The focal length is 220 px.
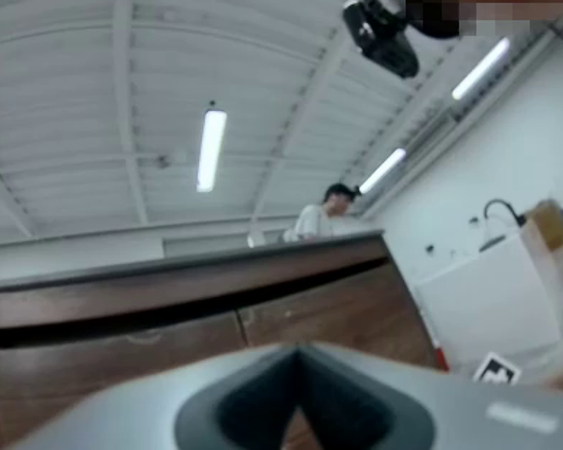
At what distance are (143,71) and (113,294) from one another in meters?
2.244

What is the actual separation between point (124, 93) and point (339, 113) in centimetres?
248.6

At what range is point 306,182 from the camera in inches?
155.45

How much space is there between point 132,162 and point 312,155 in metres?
2.498

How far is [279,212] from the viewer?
4.333 meters

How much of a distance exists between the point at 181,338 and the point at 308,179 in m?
3.816

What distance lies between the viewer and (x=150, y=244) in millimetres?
3207

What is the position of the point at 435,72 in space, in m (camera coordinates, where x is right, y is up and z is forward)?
(2.102, 2.176, 2.282)

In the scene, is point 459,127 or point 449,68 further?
point 459,127

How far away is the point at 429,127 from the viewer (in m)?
3.238

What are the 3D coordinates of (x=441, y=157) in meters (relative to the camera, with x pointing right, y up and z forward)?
(3.203, 1.409, 3.679)

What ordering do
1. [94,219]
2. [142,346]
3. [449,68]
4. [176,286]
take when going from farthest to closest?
1. [94,219]
2. [449,68]
3. [176,286]
4. [142,346]

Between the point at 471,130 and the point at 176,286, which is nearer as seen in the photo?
the point at 176,286

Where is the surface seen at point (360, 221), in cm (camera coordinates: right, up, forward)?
(200.7, 10.4, 531.8)

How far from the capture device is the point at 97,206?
8.816ft

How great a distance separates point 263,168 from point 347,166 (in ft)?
5.276

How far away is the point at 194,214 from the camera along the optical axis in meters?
3.592

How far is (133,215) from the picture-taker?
3.135 meters

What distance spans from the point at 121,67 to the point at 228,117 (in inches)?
48.12

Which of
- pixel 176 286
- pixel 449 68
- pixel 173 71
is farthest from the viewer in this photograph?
pixel 449 68

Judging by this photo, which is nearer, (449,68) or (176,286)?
(176,286)

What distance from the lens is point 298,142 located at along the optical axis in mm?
3011

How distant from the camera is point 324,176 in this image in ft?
12.918
